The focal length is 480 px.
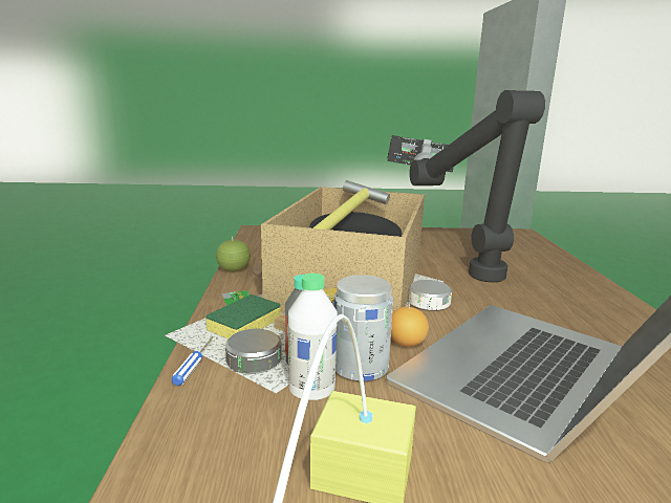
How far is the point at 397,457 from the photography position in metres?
0.470

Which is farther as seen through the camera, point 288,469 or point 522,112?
point 522,112

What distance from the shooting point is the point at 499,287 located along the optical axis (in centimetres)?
106.0

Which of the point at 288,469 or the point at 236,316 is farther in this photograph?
the point at 236,316

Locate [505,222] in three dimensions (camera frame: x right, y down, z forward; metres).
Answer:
(0.373, -0.063, 1.058)

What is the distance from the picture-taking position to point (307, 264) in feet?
2.851

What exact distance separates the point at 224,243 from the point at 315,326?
52.8cm

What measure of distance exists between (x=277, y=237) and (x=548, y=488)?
1.831 feet

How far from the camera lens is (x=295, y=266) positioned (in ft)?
2.876

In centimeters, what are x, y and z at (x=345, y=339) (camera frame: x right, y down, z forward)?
(1.4, 12.4, 68.5)

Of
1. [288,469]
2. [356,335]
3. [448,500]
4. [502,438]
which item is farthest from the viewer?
[356,335]

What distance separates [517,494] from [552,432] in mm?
112

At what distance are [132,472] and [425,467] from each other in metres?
0.324

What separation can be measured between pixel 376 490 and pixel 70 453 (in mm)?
1301

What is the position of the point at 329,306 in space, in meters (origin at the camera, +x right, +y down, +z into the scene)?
(-0.008, 0.073, 0.641)

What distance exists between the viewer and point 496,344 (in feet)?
2.611

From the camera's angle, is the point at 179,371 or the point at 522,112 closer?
the point at 179,371

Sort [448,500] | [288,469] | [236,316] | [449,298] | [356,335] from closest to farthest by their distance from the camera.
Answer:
[288,469], [448,500], [356,335], [236,316], [449,298]

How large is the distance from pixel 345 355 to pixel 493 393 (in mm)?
210

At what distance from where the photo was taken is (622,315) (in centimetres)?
93.8

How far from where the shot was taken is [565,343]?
0.804m

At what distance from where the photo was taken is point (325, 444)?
1.603 ft

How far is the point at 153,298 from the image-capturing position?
2484mm
